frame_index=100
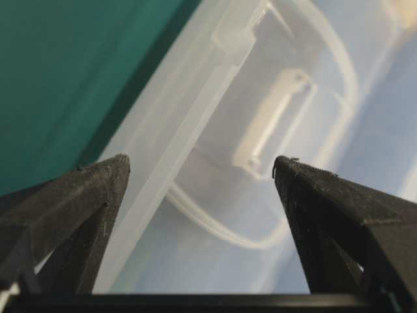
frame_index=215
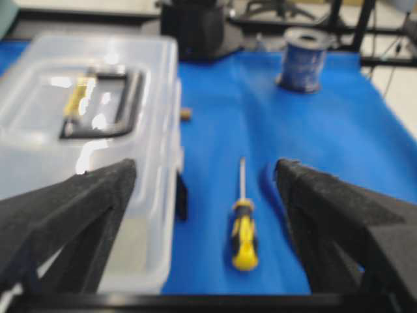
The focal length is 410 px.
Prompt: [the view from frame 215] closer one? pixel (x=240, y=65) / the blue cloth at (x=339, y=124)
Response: The blue cloth at (x=339, y=124).

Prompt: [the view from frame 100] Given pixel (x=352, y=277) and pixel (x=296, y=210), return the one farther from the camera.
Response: Pixel (x=296, y=210).

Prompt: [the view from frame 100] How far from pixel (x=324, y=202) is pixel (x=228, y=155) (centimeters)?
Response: 19 centimeters.

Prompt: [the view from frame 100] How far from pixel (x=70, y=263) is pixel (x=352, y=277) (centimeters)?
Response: 9 centimeters.

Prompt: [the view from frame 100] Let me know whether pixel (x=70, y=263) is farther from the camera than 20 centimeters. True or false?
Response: False.

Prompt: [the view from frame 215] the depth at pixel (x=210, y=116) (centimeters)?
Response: 64 centimeters.

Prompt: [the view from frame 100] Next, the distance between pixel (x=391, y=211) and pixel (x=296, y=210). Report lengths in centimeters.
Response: 5 centimeters.

